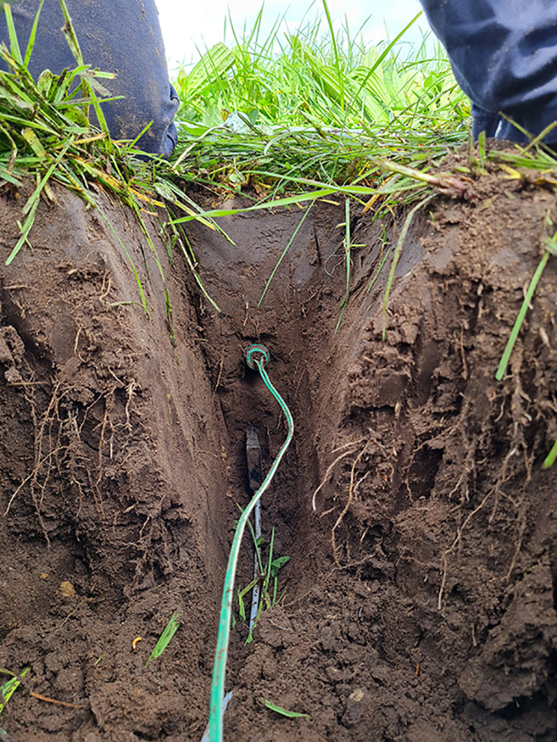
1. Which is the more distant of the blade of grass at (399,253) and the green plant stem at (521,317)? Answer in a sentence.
It would be the blade of grass.
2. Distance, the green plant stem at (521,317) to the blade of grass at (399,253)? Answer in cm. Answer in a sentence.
It's about 9.3 cm.
